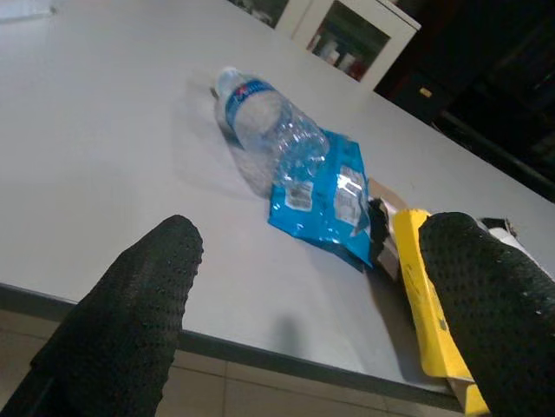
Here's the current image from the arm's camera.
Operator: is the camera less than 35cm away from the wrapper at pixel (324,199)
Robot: Yes.
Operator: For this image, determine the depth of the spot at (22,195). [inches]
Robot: About 6.2in.
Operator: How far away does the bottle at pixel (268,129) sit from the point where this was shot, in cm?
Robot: Depth: 23.2cm.
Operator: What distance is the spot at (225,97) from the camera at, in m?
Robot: Its depth is about 0.269m.
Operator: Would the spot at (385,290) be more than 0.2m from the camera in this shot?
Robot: Yes.
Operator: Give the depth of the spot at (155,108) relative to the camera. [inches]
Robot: Maybe 10.4in.
